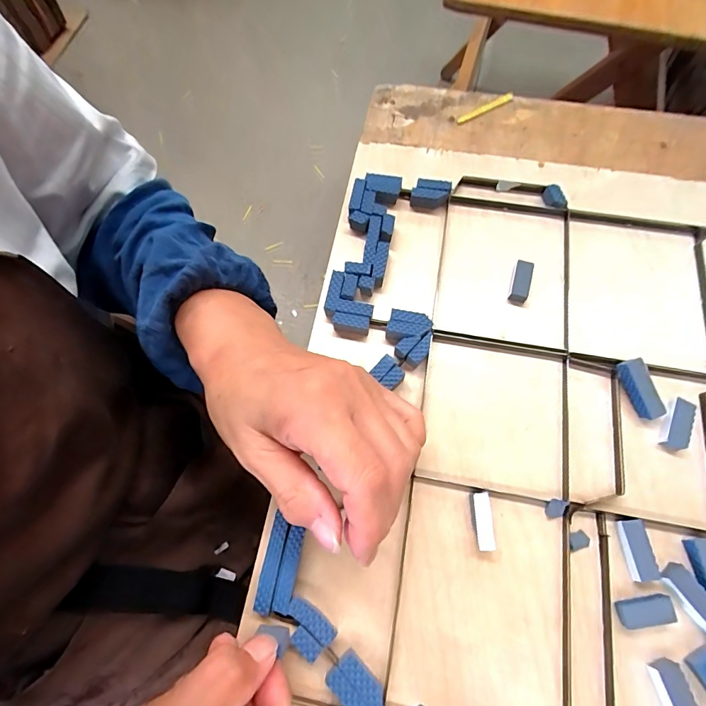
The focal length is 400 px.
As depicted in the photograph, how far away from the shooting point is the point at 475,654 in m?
0.20

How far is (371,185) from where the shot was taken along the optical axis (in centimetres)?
30.2

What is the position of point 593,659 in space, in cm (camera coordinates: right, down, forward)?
(12.3, 15.7, 20.4)

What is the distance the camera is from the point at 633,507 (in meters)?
0.22

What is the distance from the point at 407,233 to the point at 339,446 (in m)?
0.20

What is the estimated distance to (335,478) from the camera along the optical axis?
0.16m

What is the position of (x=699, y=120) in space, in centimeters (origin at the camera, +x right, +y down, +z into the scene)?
(30.8, -20.6, 35.3)

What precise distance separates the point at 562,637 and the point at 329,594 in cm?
12.3

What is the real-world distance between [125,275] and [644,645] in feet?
1.21

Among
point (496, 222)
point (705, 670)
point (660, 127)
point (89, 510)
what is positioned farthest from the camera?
point (660, 127)

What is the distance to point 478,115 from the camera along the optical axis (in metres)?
0.36

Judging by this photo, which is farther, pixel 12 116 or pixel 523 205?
pixel 523 205

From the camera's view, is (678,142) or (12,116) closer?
(12,116)

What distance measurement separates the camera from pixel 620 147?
0.35m

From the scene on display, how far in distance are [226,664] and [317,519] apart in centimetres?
6.9

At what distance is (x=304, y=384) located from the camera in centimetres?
17.1

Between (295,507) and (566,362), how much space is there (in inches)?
7.66

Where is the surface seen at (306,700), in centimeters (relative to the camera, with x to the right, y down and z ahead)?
(-2.3, 17.4, 19.9)

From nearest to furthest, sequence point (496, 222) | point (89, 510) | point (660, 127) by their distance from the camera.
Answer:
1. point (89, 510)
2. point (496, 222)
3. point (660, 127)

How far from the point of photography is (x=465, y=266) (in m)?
0.30

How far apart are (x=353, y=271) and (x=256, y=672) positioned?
0.735 ft

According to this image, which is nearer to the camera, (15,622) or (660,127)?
(15,622)

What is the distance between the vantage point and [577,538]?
22.1 centimetres
